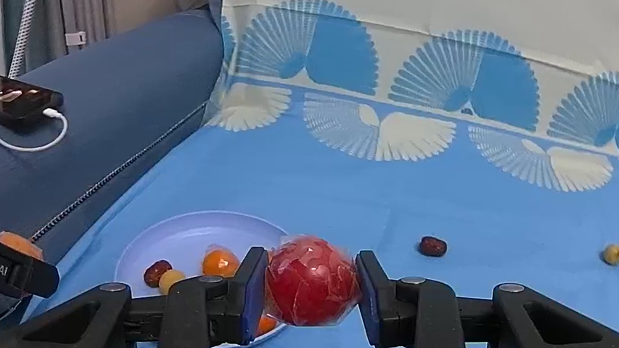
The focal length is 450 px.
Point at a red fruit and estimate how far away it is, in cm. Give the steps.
Location: (311, 278)
Edge pixels: (312, 236), (312, 325)
Size in pixels = 325 - 236 = 89 px
Real size ≈ 2.7 cm
Depth = focal length × real size / size in pixels = 450 × 2.7 / 89 = 13.7 cm
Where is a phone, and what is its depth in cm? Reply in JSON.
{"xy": [13, 103], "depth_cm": 41.4}
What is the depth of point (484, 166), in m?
0.677
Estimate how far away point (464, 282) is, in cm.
45.8
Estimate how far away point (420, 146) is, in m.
0.721
